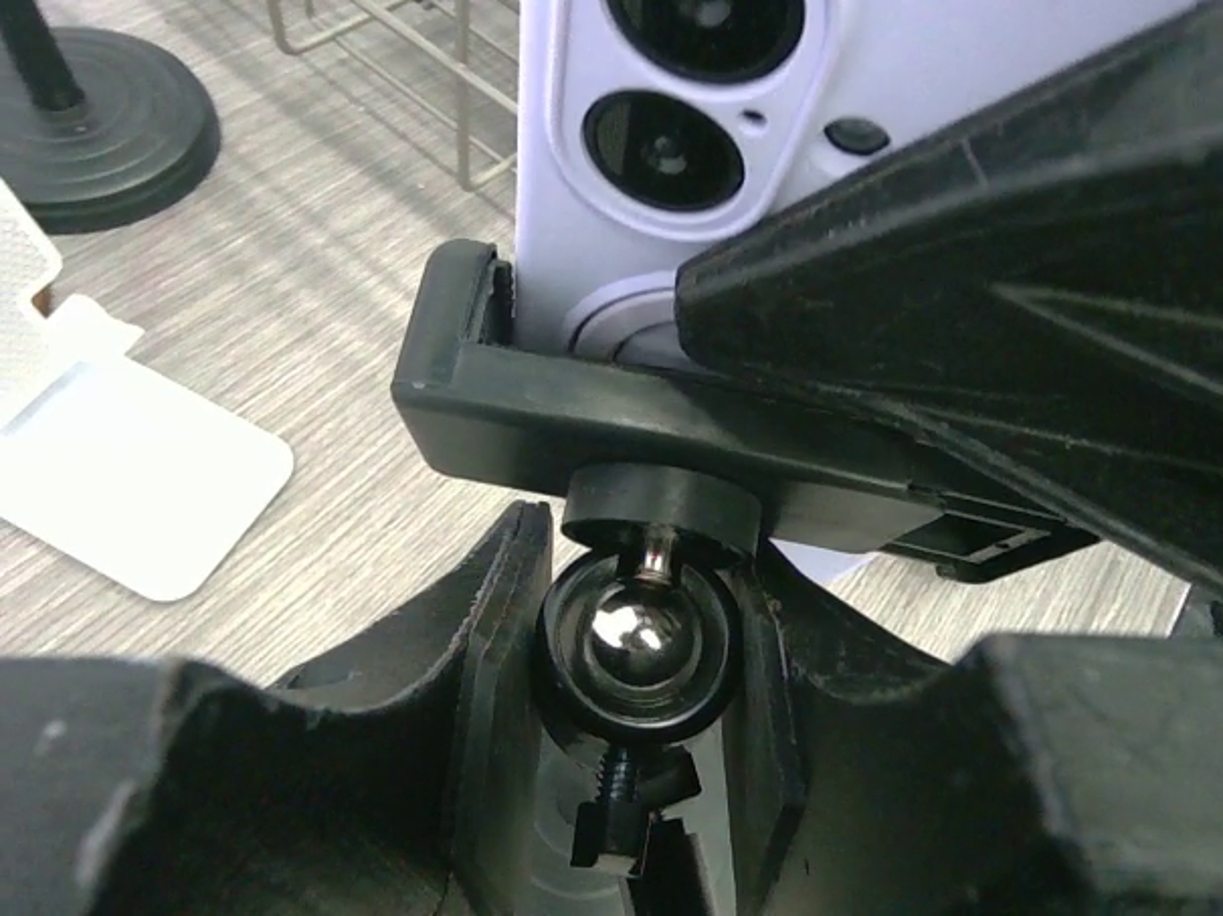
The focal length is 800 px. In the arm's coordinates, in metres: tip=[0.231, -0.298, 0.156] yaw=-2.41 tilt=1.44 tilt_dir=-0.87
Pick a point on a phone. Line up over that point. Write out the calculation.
Phone: pixel (708, 85)
Going straight down, the gripper lands at: (630, 532)
Error right in the picture: about -0.010 m (as if seen from straight overhead; perspective puts the point's pixel right of the landing spot)
Error up in the picture: about -0.002 m
Picture right, in the arm's axes = (cos(yaw), sin(yaw)) = (cos(-2.41), sin(-2.41)) = (-0.744, -0.668)
Picture up, in the arm's axes = (-sin(yaw), cos(yaw)) = (0.668, -0.744)
Move = error right * picture right + error up * picture up = -0.010 * (-0.744, -0.668) + (-0.002) * (0.668, -0.744) = (0.006, 0.008) m
Target = tip + move = (0.231, -0.298) + (0.006, 0.008) = (0.237, -0.290) m
Distance to move = sqrt(0.006^2 + 0.008^2) = 0.010 m
Lined up before moving (within 0.02 m)? 0.010 < 0.02, so yes
